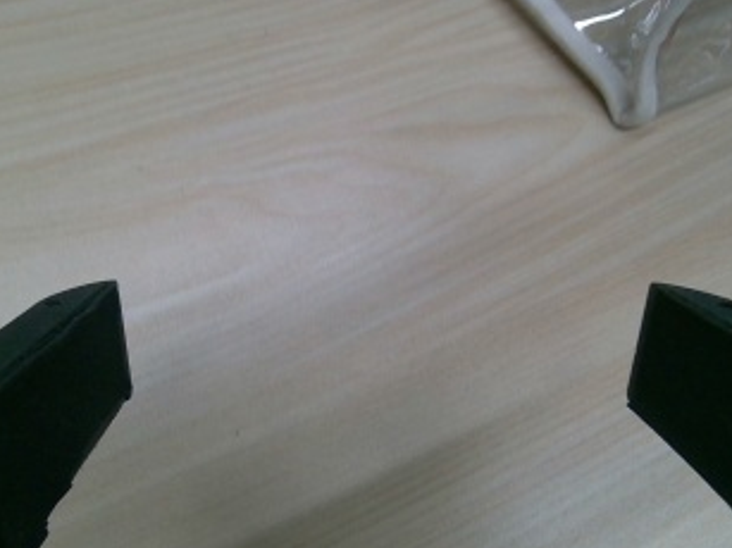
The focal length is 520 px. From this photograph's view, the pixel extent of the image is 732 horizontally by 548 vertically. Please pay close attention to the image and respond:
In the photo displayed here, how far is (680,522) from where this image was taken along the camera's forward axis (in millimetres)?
130

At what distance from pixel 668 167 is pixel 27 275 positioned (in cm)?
20.3

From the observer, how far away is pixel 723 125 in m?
0.192

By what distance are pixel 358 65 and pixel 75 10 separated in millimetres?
107

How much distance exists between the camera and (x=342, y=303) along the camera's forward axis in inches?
5.69

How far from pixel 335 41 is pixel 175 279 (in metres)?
0.108

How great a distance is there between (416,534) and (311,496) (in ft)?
0.085

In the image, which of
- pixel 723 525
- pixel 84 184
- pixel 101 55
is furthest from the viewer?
pixel 101 55

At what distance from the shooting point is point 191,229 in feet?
0.489

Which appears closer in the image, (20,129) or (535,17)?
(20,129)

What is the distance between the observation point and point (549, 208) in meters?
0.167

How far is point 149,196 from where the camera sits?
153mm

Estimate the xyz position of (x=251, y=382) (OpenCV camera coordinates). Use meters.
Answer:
(-0.030, 0.028, 0.132)

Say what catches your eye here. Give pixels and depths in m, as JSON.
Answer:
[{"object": "pouch", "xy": [647, 60], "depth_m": 0.198}]

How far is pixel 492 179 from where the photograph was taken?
16.9 cm

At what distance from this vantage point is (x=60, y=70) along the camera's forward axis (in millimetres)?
170

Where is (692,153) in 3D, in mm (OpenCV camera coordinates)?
(111, -41, 184)

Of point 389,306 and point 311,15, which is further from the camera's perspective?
point 311,15
